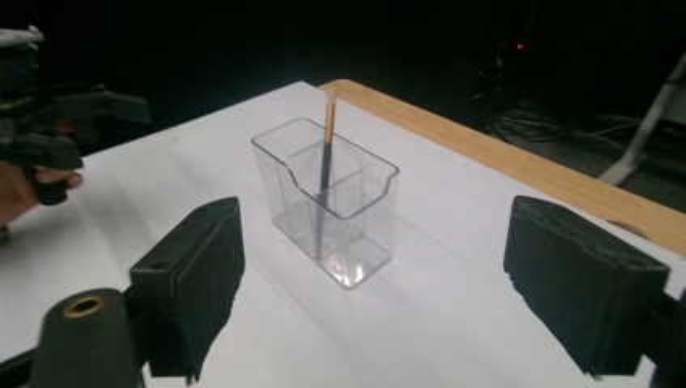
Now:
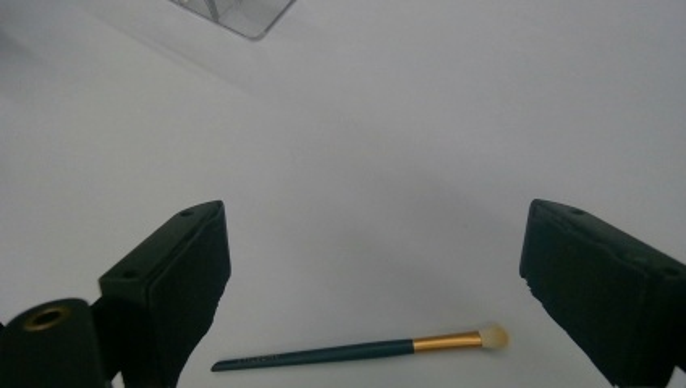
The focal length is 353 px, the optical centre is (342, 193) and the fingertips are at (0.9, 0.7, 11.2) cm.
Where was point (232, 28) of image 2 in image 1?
[332, 274]
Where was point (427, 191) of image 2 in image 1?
out of view
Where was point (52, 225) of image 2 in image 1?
out of view
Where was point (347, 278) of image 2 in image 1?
out of view
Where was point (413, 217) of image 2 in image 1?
out of view
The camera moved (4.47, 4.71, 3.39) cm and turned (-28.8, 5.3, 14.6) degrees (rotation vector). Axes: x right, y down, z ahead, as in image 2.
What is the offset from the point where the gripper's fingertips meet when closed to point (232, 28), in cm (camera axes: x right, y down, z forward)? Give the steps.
In image 1: (332, 274)
Lens distortion: small
Corrected for the turn = (332, 274) rotated by (28.8, -5.3, -14.6) degrees = (296, 99)
Disparity in y = 99 - 28 = 71 px
Pixels from centre = 99 - 193 = -94 px
Depth = (focal length * move down - pixels from centre * move ahead) / disparity = (353 * 4.71 - (-94) * 3.39) / 71 = (1662.63 - (-318.66)) / 71 = 1981.29 / 71 = 27.9 cm
Right of the camera: about -8.8 cm
Down from the camera: about -13.2 cm
From the fingertips = (right, down, depth) - fingertips = (-8.8, -13.2, 27.9) - (0.9, 0.7, 11.2) = (-9.7, -13.9, 16.7) cm
Would the fingertips close on that exact spot? no
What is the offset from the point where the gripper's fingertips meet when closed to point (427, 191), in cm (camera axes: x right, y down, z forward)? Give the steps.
In image 1: out of view, so can't triangulate
Depth by eye: about 21.4 cm
Right of the camera = (x - centre x) * depth / focal length = (427 - 342) * 21.4 / 353 = 5.2 cm
Down from the camera = (y - centre y) * depth / focal length = (191 - 193) * 21.4 / 353 = -0.1 cm
From the fingertips = (right, down, depth) - fingertips = (5.2, -0.1, 21.4) - (0.9, 0.7, 11.2) = (4.3, -0.8, 10.2) cm
Would the fingertips close on that exact spot? no
